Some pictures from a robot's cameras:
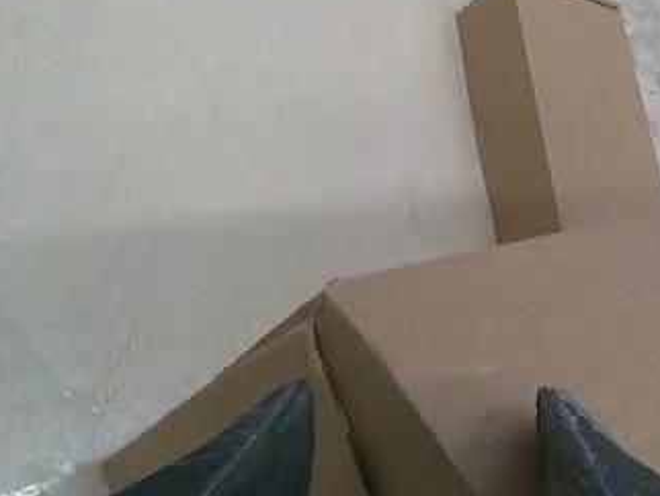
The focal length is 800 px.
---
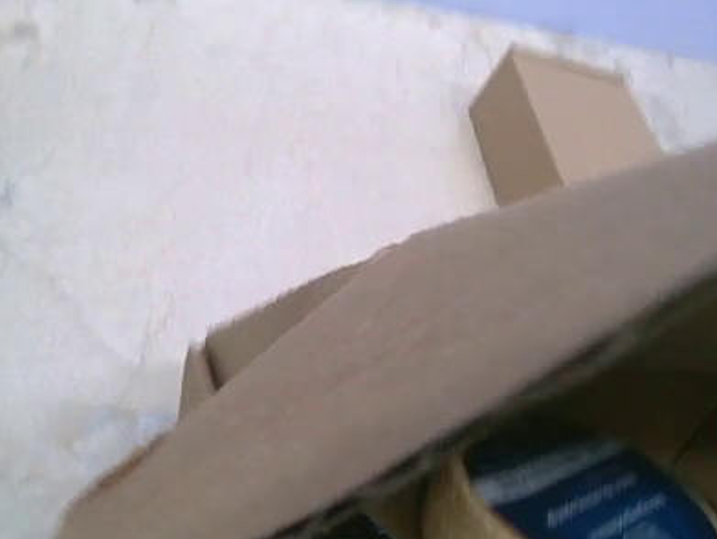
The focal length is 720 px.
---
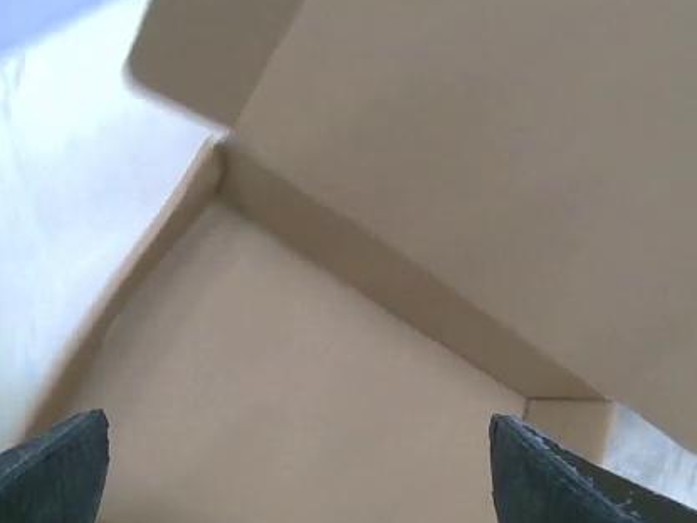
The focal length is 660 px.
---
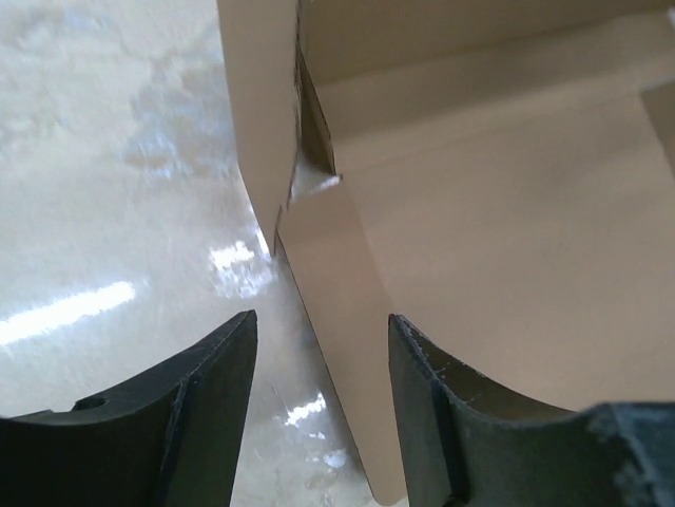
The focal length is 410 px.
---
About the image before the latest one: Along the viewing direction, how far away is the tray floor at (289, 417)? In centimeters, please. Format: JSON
{"estimate_cm": 36.7}
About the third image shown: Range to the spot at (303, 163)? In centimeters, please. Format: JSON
{"estimate_cm": 31.3}
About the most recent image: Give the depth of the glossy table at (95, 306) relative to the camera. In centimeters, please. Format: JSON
{"estimate_cm": 20.3}
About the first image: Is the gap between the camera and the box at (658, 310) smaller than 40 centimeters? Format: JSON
{"estimate": true}
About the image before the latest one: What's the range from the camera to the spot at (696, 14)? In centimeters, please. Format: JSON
{"estimate_cm": 24.6}
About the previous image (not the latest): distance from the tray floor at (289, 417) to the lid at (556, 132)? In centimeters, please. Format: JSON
{"estimate_cm": 20.6}
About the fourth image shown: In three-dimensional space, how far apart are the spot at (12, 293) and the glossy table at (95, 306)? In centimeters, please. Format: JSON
{"estimate_cm": 3.7}
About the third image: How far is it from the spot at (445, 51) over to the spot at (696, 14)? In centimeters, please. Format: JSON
{"estimate_cm": 9.0}
